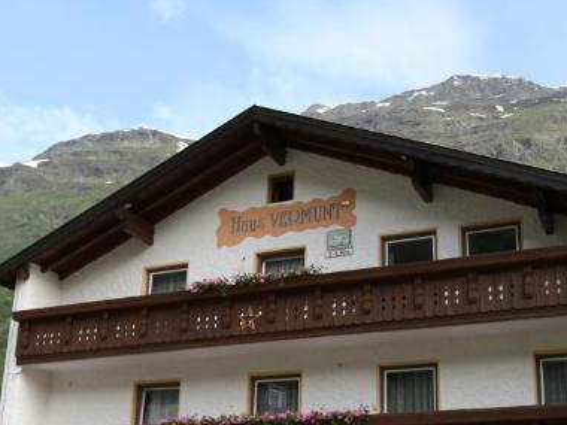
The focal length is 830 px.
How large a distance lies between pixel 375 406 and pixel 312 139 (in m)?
6.82

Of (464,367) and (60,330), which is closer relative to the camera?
(464,367)

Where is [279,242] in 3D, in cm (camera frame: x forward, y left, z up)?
(2076, 7, -77)

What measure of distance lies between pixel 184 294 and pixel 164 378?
243 cm

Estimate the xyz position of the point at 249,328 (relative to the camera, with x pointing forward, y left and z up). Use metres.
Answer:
(18.63, 0.74, -2.62)

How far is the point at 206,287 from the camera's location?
1937cm

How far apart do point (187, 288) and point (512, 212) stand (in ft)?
26.9

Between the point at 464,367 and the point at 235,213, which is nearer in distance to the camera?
the point at 464,367

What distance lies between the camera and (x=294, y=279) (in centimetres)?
1843

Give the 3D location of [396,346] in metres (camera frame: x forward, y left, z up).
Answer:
(18.03, -2.49, -2.96)

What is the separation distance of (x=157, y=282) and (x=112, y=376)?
2.71m

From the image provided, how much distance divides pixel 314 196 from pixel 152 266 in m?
4.78

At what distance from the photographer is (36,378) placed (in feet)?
71.9

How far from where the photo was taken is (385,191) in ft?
65.2

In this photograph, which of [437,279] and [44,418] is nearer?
[437,279]

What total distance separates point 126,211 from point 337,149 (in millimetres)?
5733

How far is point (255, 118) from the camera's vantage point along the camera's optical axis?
21081 millimetres

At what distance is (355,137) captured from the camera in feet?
63.7

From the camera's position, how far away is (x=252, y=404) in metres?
19.3

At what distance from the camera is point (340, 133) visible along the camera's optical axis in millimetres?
19881

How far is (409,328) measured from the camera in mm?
17041
